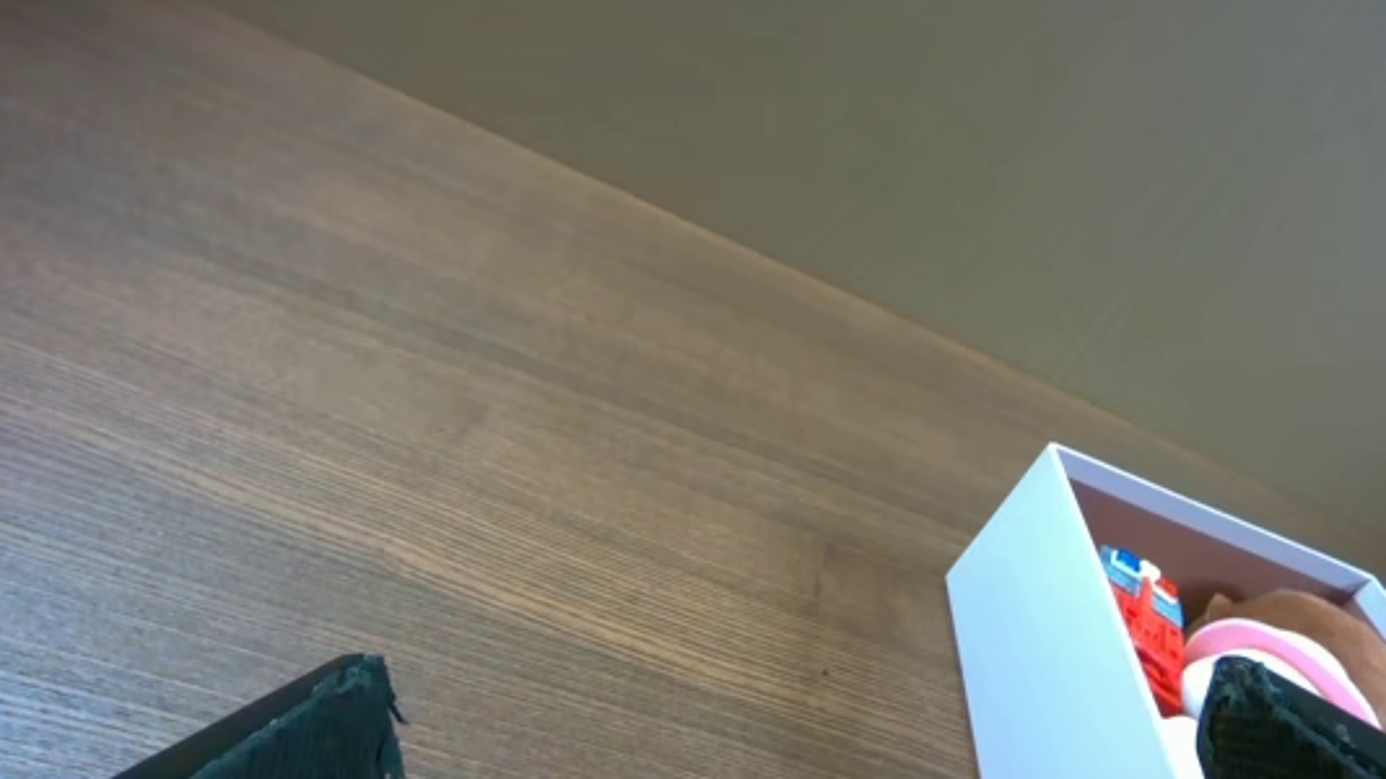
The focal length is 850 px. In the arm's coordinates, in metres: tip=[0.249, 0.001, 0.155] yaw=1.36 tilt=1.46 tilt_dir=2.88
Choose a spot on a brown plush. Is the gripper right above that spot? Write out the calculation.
Brown plush: pixel (1314, 616)
Where the gripper would land: below the picture
Offset right in the picture ~ 0.288 m
Offset up in the picture ~ 0.193 m
Picture right, in the arm's axes = (cos(yaw), sin(yaw)) = (cos(1.36), sin(1.36)) = (0.209, 0.978)
Picture up, in the arm's axes = (-sin(yaw), cos(yaw)) = (-0.978, 0.209)
Move = offset right * picture right + offset up * picture up = 0.288 * (0.209, 0.978) + 0.193 * (-0.978, 0.209) = (-0.129, 0.322) m
Goal = tip + move = (0.249, 0.001) + (-0.129, 0.322) = (0.120, 0.323) m
Length of the move = sqrt((-0.129)**2 + 0.322**2) = 0.347 m
Lined up (within 0.02 m)? 0.347 >= 0.02, so no
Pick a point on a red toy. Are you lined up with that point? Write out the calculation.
Red toy: pixel (1148, 595)
Where the gripper would land: below the picture
Offset right in the picture ~ 0.203 m
Offset up in the picture ~ 0.183 m
Picture right, in the arm's axes = (cos(yaw), sin(yaw)) = (cos(1.36), sin(1.36)) = (0.209, 0.978)
Picture up, in the arm's axes = (-sin(yaw), cos(yaw)) = (-0.978, 0.209)
Move = offset right * picture right + offset up * picture up = 0.203 * (0.209, 0.978) + 0.183 * (-0.978, 0.209) = (-0.137, 0.237) m
Goal = tip + move = (0.249, 0.001) + (-0.137, 0.237) = (0.112, 0.238) m
Length of the move = sqrt((-0.137)**2 + 0.237**2) = 0.274 m
Lined up (within 0.02 m)? 0.274 >= 0.02, so no
